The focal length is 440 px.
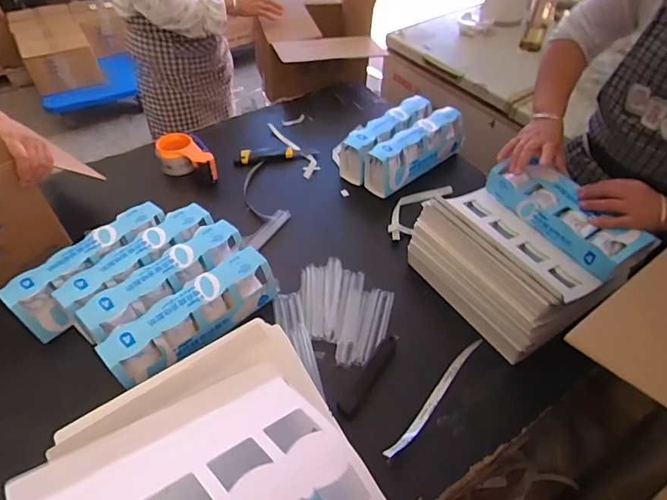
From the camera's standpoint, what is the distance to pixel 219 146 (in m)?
1.056

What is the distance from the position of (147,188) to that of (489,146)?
0.973 meters

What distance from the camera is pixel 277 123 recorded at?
1143 mm

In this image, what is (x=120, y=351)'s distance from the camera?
61.2 cm

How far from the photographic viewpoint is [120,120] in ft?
8.074

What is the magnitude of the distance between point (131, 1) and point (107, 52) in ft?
4.727

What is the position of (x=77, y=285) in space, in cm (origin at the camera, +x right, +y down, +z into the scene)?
(-38.9, 5.4, 68.1)

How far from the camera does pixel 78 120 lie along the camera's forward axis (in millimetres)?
2502

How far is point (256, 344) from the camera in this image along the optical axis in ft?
1.848

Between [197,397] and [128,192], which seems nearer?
[197,397]

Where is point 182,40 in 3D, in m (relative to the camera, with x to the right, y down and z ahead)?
(-0.448, -0.622, 1.329)

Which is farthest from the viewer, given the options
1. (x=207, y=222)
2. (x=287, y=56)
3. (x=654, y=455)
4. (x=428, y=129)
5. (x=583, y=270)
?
(x=287, y=56)

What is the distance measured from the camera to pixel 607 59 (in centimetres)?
117.6

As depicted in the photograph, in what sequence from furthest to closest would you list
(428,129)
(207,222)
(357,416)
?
(428,129)
(207,222)
(357,416)

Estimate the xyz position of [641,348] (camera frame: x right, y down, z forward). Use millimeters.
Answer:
(616, 197, 866)

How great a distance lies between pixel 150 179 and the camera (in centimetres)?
101.9

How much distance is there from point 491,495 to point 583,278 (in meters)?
0.370

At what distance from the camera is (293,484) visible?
0.414m

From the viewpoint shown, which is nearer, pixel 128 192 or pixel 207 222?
pixel 207 222

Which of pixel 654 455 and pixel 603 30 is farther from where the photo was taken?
pixel 603 30

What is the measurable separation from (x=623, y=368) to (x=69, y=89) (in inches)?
103.05

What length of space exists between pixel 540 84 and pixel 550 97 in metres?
0.035

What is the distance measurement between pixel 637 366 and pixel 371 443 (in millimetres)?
641
